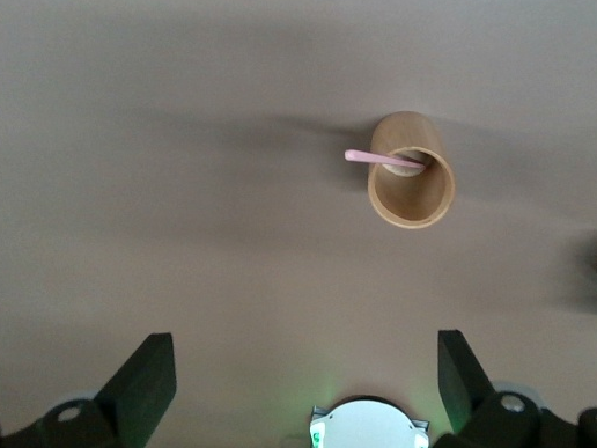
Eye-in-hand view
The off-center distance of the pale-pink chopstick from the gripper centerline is 1.1 inches to the right.
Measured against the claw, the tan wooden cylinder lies right.
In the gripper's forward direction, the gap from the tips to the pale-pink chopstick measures 9.4 inches.
